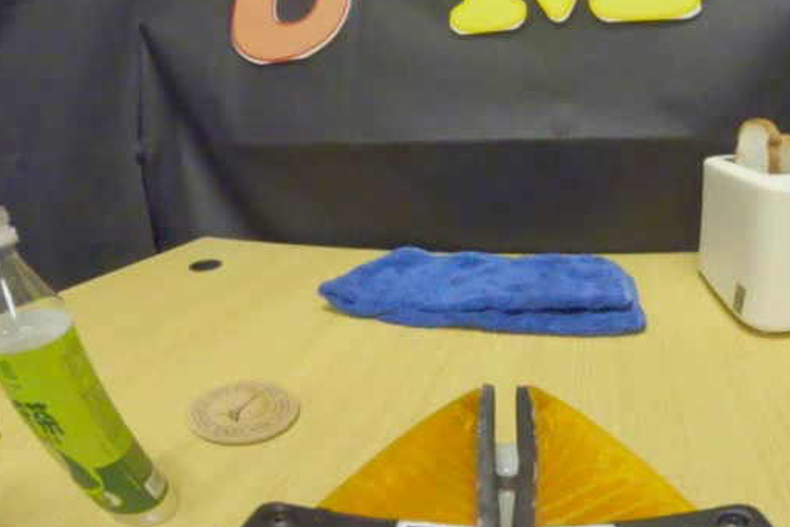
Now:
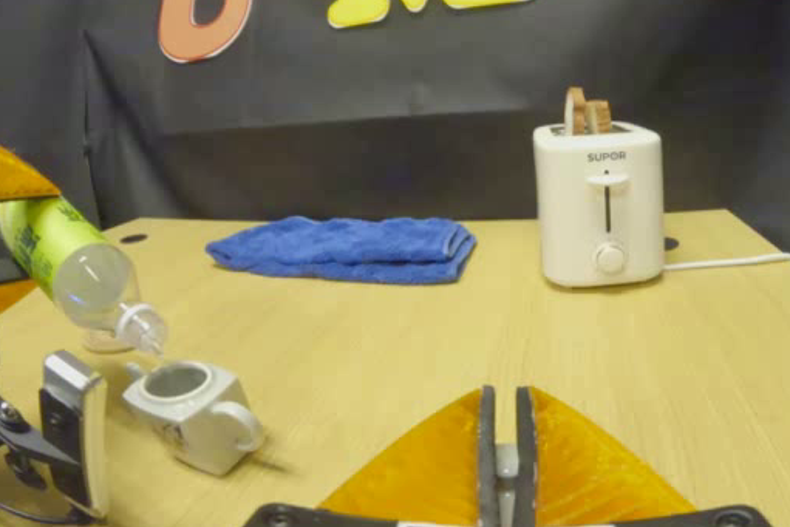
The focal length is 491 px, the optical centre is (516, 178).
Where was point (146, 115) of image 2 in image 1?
[214, 120]
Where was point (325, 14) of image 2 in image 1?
[447, 18]
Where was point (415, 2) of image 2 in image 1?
[558, 11]
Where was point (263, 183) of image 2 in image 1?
[364, 205]
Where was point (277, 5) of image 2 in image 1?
[382, 5]
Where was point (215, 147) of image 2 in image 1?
[304, 162]
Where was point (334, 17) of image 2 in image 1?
[458, 22]
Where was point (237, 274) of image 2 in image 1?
[365, 322]
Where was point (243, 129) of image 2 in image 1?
[341, 143]
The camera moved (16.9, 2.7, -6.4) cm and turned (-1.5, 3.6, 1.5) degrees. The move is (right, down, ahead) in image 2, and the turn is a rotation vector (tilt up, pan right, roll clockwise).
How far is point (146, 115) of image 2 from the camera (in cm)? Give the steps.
Match in image 1: (214, 120)
Lens distortion: too large to triangulate
Depth ≈ 82.4 cm
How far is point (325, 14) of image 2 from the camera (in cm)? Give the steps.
Match in image 1: (447, 18)
Lens distortion: too large to triangulate
Depth ≈ 74.1 cm
